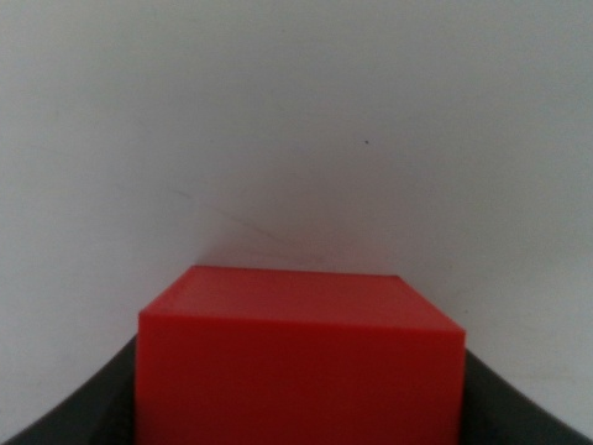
By how much does the camera's distance to pixel (458, 94) exceed its distance to the red cube at pixel (302, 371), in cm? Answer in a sentence.
=> Pixel (458, 94) is 4.7 centimeters farther back.
How far away from the viewer does pixel (539, 35) sit, in cm? Answer in a sentence.
=> It's 13.5 centimeters away.
Between the red cube at pixel (302, 371) and pixel (54, 229), how far is it, in cm? Tell me briefly.
=> approx 8.1 centimeters
Answer this for the image: pixel (471, 409) closer to the camera than pixel (29, 260)?
=> yes
